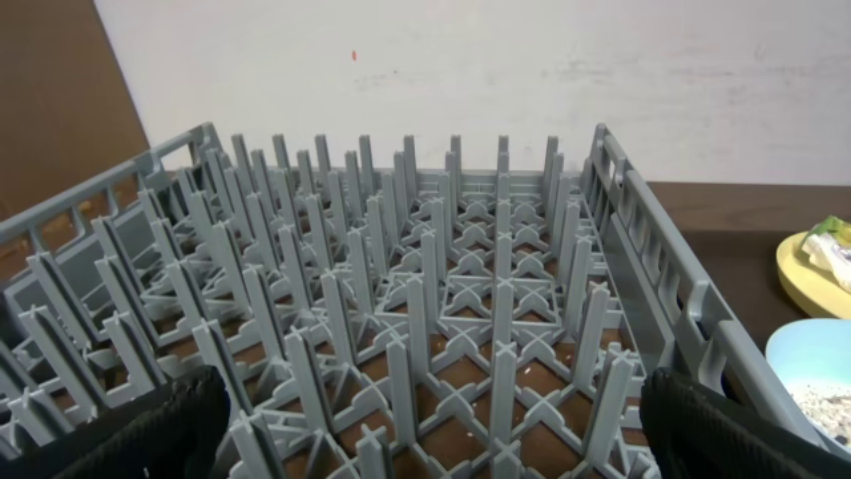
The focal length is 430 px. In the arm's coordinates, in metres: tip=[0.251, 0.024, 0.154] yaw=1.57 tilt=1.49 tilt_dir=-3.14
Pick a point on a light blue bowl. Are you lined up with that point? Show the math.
Light blue bowl: at (807, 350)
Spot straight below the gripper: below the image
Gap right in the image: about 0.246 m
Gap up in the image: about 0.143 m
Image right, in the arm's axes = (cos(yaw), sin(yaw)) = (cos(1.57), sin(1.57)) = (0.001, 1.000)
Image up, in the arm's axes = (-sin(yaw), cos(yaw)) = (-1.000, 0.001)
Move = gap right * image right + gap up * image up = 0.246 * (0.001, 1.000) + 0.143 * (-1.000, 0.001) = (-0.143, 0.246) m
New position = tip + move = (0.251, 0.024) + (-0.143, 0.246) = (0.108, 0.270) m
Distance to move = sqrt((-0.143)^2 + 0.246^2) = 0.285 m
Lined up (within 0.02 m)? 0.285 >= 0.02, so no
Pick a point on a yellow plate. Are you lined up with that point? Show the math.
Yellow plate: at (817, 293)
Spot straight below the gripper: below the image
Gap right in the image: about 0.322 m
Gap up in the image: about 0.224 m
Image right, in the arm's axes = (cos(yaw), sin(yaw)) = (cos(1.57), sin(1.57)) = (0.001, 1.000)
Image up, in the arm's axes = (-sin(yaw), cos(yaw)) = (-1.000, 0.001)
Move = gap right * image right + gap up * image up = 0.322 * (0.001, 1.000) + 0.224 * (-1.000, 0.001) = (-0.224, 0.322) m
New position = tip + move = (0.251, 0.024) + (-0.224, 0.322) = (0.027, 0.346) m
Distance to move = sqrt((-0.224)^2 + 0.322^2) = 0.392 m
Lined up (within 0.02 m)? 0.392 >= 0.02, so no
